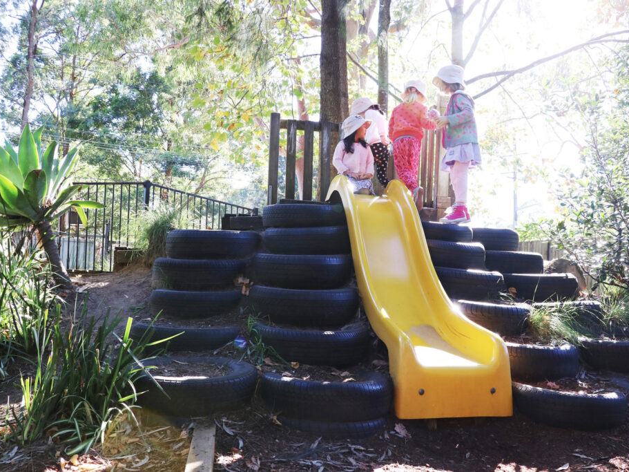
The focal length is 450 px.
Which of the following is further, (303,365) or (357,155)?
(357,155)

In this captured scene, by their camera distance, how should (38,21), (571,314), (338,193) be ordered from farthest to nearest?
(38,21) → (338,193) → (571,314)

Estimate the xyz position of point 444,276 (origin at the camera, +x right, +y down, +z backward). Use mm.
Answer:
(1126, 345, -3906)

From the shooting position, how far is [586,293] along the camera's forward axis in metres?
4.71

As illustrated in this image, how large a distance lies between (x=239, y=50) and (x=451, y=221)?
15.0ft

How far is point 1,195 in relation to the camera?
12.8 ft

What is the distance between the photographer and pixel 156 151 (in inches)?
845

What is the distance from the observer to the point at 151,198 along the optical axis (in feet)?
29.0

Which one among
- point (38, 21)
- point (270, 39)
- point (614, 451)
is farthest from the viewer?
point (38, 21)

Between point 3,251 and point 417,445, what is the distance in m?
3.29

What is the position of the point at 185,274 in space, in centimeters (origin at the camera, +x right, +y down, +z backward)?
(-110, 33, -390)

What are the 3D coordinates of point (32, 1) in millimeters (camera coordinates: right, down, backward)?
(-10920, -9083, -17755)

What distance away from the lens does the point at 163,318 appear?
12.0ft

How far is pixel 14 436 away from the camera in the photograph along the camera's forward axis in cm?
212

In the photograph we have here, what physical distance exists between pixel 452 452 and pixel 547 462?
49 centimetres

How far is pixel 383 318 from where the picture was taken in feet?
10.7

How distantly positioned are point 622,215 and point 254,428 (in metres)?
4.46

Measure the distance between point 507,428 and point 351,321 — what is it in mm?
1301

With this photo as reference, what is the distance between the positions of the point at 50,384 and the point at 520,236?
1118 cm

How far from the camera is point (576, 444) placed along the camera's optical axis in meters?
2.59

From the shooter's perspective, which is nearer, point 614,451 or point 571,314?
point 614,451

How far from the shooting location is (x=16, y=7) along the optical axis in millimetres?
18648
